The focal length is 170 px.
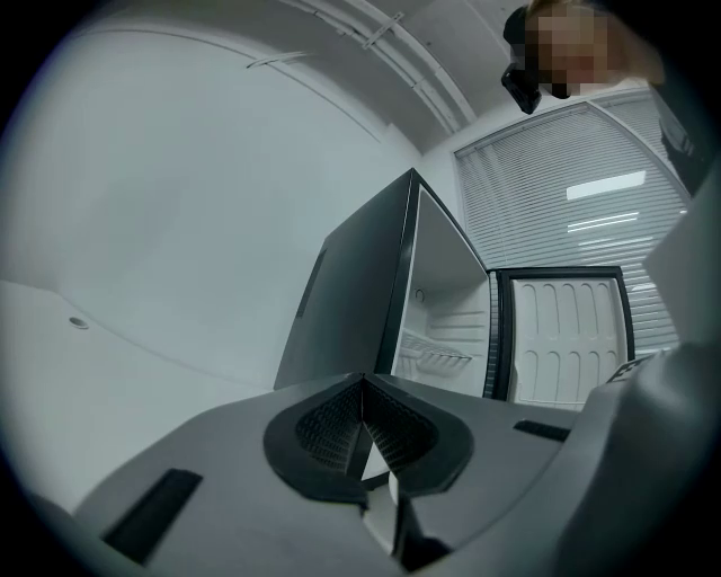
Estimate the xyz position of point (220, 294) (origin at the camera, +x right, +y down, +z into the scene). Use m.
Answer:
(-0.364, 0.014, 0.370)

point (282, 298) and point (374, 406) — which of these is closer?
point (374, 406)

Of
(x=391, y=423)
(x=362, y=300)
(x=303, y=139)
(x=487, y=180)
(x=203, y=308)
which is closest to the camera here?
(x=391, y=423)

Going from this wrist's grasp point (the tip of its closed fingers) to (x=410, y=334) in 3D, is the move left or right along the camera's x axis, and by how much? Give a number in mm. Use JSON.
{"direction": "right", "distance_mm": 67}

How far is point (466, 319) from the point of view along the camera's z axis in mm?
453

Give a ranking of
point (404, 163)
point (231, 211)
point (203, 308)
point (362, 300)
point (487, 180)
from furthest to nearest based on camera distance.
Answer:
point (404, 163) → point (487, 180) → point (231, 211) → point (203, 308) → point (362, 300)

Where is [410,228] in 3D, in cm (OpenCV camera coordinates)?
(6.7, -8.2, 21.5)

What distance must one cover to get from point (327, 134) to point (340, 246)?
722mm

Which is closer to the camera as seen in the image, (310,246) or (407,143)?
(310,246)

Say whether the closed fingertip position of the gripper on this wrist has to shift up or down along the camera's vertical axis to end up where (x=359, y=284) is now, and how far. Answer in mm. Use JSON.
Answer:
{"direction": "up", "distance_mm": 60}

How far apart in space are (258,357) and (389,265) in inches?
16.90

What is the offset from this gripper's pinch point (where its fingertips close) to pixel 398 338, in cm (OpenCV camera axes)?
(3.1, -0.2, 6.1)

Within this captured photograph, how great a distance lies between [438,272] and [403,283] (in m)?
0.337

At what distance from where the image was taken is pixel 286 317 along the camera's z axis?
0.464 m

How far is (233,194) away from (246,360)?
0.485 m

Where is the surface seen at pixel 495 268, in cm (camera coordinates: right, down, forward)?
(41.3, -6.3, 44.1)

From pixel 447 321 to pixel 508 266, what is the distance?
346 mm

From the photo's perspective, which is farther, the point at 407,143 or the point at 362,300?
the point at 407,143

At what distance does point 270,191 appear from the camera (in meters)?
0.479

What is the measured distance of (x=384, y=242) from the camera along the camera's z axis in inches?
9.00

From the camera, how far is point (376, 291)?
199 mm

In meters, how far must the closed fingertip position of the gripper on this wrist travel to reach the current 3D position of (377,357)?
0.047

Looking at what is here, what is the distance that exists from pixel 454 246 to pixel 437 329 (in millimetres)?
278

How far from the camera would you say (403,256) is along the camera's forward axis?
196 millimetres

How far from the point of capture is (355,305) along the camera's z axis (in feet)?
0.730

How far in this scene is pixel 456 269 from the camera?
1.441 feet

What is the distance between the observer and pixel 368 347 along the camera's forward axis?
16.9 centimetres
